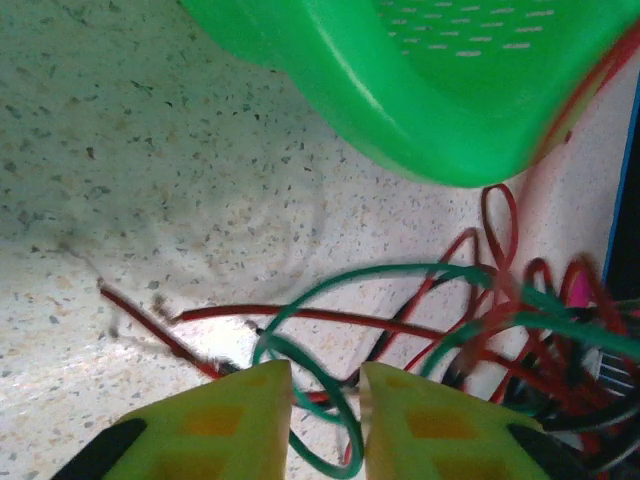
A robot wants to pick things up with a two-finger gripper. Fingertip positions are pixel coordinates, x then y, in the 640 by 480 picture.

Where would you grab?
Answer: [[241, 318], [278, 349]]

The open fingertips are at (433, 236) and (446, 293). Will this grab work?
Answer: Yes

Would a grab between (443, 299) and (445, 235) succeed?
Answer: Yes

